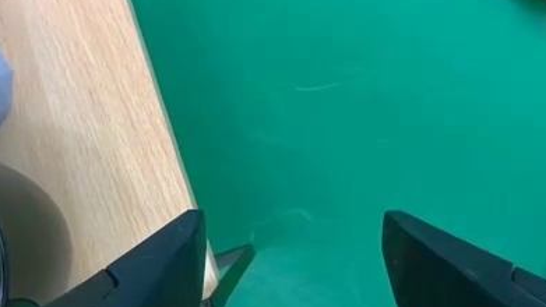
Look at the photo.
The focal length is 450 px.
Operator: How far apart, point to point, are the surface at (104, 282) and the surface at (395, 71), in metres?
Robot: approx 0.362 m
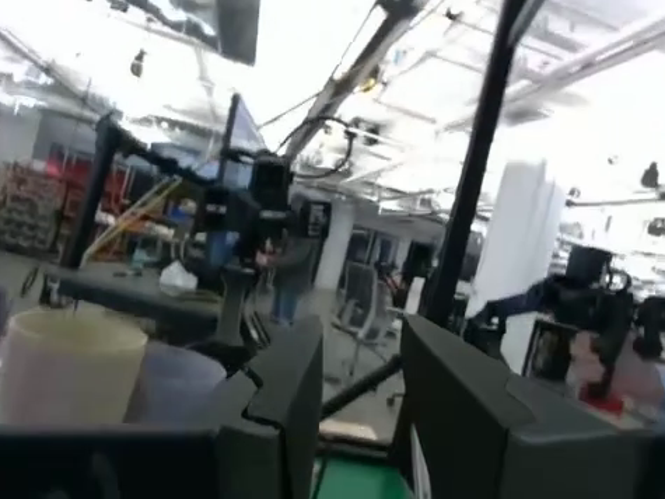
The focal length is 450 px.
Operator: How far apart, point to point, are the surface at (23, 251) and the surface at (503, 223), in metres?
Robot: approx 3.498 m
